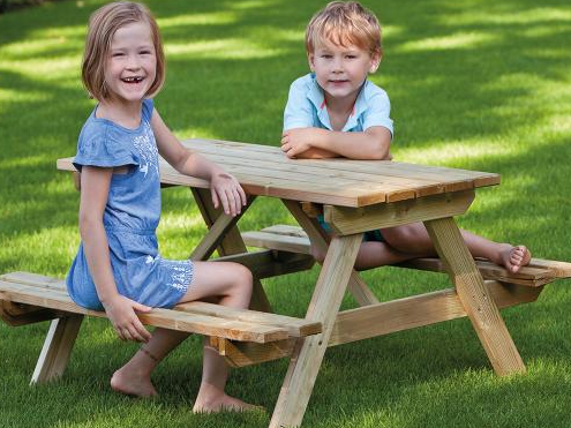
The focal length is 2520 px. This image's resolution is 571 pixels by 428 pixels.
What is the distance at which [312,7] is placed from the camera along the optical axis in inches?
1067

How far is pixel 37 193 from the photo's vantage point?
14721mm

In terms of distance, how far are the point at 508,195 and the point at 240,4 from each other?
14171mm

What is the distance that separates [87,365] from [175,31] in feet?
51.3

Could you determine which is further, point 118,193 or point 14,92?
point 14,92

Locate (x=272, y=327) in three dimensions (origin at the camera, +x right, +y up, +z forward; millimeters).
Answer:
(-39, -345, 7672)

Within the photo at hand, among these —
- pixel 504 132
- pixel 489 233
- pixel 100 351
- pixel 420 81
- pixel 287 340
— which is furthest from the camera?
pixel 420 81

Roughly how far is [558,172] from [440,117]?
3037 millimetres

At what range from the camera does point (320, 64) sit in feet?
31.0

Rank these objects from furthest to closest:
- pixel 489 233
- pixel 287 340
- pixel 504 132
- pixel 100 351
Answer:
pixel 504 132 → pixel 489 233 → pixel 100 351 → pixel 287 340

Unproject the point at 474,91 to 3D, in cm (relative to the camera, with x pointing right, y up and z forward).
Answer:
(144, 93, 1916)

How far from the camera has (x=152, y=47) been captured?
8.25m

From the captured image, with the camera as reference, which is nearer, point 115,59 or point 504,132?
point 115,59

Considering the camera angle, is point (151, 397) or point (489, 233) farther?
point (489, 233)

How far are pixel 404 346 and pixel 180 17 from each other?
664 inches

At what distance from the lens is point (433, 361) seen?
9614mm

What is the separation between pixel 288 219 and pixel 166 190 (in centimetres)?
148

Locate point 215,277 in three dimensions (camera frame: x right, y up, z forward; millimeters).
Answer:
(-236, -212, 8426)

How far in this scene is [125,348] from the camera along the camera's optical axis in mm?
10019

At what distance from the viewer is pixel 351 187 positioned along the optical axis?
818 centimetres

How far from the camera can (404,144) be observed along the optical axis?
16.3m

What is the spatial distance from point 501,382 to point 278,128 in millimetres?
8554

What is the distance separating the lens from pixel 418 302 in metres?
8.90
